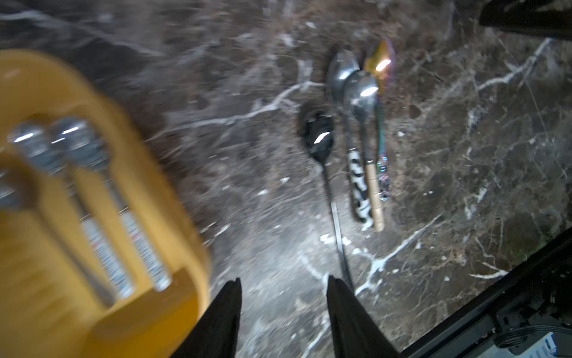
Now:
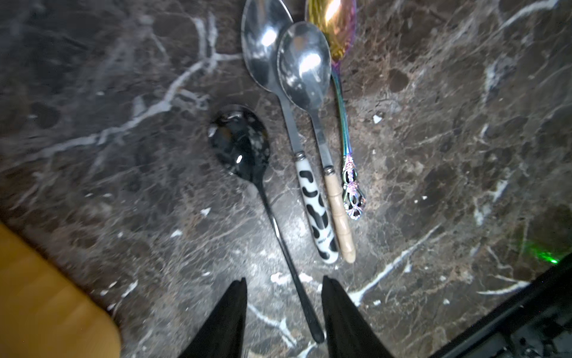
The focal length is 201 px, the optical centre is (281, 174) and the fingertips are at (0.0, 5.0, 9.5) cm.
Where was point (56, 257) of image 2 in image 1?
[181, 196]
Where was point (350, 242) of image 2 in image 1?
[380, 214]
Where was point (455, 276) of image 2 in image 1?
[453, 257]
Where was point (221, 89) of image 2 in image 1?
[308, 101]
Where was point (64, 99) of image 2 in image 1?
[214, 94]
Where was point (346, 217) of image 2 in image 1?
[378, 195]
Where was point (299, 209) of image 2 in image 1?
[346, 187]
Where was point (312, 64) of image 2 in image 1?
[367, 94]
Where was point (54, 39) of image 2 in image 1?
[217, 60]
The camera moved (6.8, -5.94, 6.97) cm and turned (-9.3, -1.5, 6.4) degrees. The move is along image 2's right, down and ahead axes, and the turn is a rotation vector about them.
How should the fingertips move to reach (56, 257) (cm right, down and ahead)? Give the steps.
Same point in image 1: (181, 196)
Lens distortion: small
Corrected for the turn = (181, 196) rotated by (9.3, 1.5, -6.4) degrees = (190, 174)
Shift in x = 190 - 56 = 134 px
Pixels from centre = 190 - 281 = -91 px
Depth = (focal length * move right - pixels from centre * move ahead) / shift = (201 * 6.8 - (-91) * 6.97) / 134 = (1366.8 - (-634.27)) / 134 = 2001.07 / 134 = 14.9 cm
Right of the camera ≈ -16.7 cm
Down from the camera ≈ 5.8 cm
From the fingertips = (right, down, depth) - fingertips = (-16.7, 5.8, 14.9) - (0.0, 5.0, 9.5) = (-16.7, 0.8, 5.4) cm
Would closing now pinch that exact spot? no
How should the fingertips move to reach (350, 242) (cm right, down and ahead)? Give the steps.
Same point in image 1: (380, 214)
Lens distortion: small
Corrected for the turn = (380, 214) rotated by (9.3, 1.5, -6.4) degrees = (387, 170)
Shift in y = 170 - 242 = -72 px
Pixels from centre = 170 - 174 = -4 px
Depth = (focal length * move down - pixels from centre * move ahead) / shift = (201 * (-5.94) - (-4) * 6.97) / (-72) = (-1193.94 - (-27.88)) / (-72) = -1166.06 / (-72) = 16.2 cm
Right of the camera ≈ 5.5 cm
Down from the camera ≈ 5.2 cm
From the fingertips = (right, down, depth) - fingertips = (5.5, 5.2, 16.2) - (0.0, 5.0, 9.5) = (5.5, 0.2, 6.7) cm
Would closing now pinch that exact spot? no
